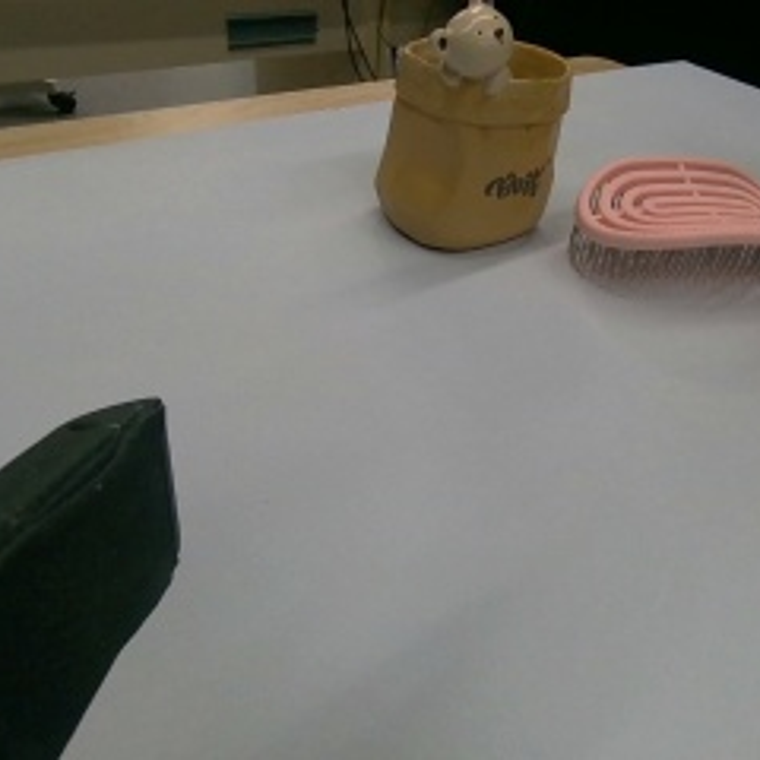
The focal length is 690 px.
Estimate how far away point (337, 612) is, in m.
0.173
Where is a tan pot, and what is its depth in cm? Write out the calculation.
Position in the image: (463, 182)
Opposite edges: (392, 128), (553, 160)
Size in pixels = √((553 − 392)² + (160 − 128)²) = 164 px
Actual size ≈ 7.5 cm
Depth = focal length × actual size / size in pixels = 690 × 7.5 / 164 = 31.6 cm
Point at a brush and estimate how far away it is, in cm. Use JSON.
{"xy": [679, 220], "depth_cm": 30.5}
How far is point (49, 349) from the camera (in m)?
0.238
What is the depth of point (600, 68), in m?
0.673
